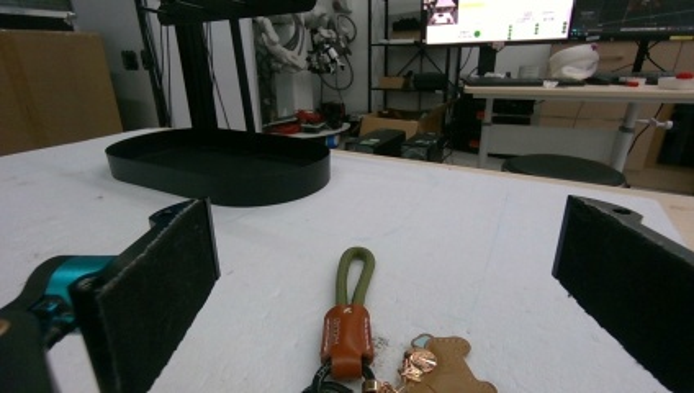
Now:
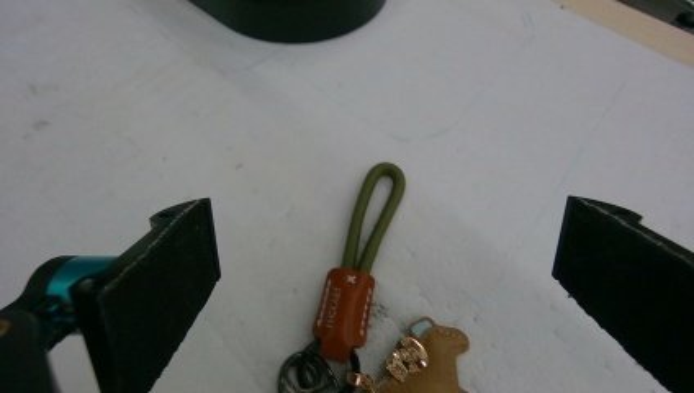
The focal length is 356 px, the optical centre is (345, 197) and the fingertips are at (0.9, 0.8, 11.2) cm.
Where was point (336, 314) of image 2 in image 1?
[340, 334]
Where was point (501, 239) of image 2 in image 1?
[465, 279]
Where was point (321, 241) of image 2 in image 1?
[312, 305]
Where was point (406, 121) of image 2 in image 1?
[363, 229]
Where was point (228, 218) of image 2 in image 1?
[224, 305]
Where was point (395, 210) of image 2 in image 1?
[371, 273]
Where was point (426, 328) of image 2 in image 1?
[426, 340]
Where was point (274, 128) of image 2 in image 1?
[257, 248]
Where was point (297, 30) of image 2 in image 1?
[267, 194]
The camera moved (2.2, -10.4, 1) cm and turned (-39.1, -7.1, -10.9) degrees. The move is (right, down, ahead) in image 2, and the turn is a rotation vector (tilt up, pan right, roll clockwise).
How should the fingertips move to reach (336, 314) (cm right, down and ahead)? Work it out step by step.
In image 1: (340, 334)
Lens distortion: small
With the camera's turn undone = (340, 334) rotated by (39.1, 7.1, 10.9) degrees = (384, 83)
Disparity in y = 83 - 314 = -231 px
Pixels from centre = 83 - 197 = -114 px
Depth = (focal length * move down - pixels from centre * move ahead) / disparity = (356 * (-10.4) - (-114) * 1) / (-231) = (-3702.4 - (-114)) / (-231) = -3588.4 / (-231) = 15.5 cm
Right of the camera = (x - centre x) * depth / focal length = (336 - 345) * 15.5 / 356 = -0.4 cm
Down from the camera = (y - centre y) * depth / focal length = (314 - 197) * 15.5 / 356 = 5.1 cm
Offset = (right, down, depth) - fingertips = (-0.4, 5.1, 15.5) - (0.9, 0.8, 11.2) = (-1.3, 4.3, 4.3) cm
Would closing now pinch that exact spot? no
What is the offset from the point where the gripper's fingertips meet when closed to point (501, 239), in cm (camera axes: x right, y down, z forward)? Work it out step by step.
In image 1: (465, 279)
Lens distortion: small
With the camera's turn undone = (465, 279) rotated by (39.1, 7.1, 10.9) degrees = (533, 52)
Disparity in y = 52 - 239 = -187 px
Pixels from centre = 52 - 197 = -145 px
Depth = (focal length * move down - pixels from centre * move ahead) / disparity = (356 * (-10.4) - (-145) * 1) / (-187) = (-3702.4 - (-145)) / (-187) = -3557.4 / (-187) = 19.0 cm
Right of the camera = (x - centre x) * depth / focal length = (501 - 345) * 19.0 / 356 = 8.3 cm
Down from the camera = (y - centre y) * depth / focal length = (239 - 197) * 19.0 / 356 = 2.2 cm
Offset = (right, down, depth) - fingertips = (8.3, 2.2, 19.0) - (0.9, 0.8, 11.2) = (7.4, 1.4, 7.8) cm
Would closing now pinch that exact spot? no
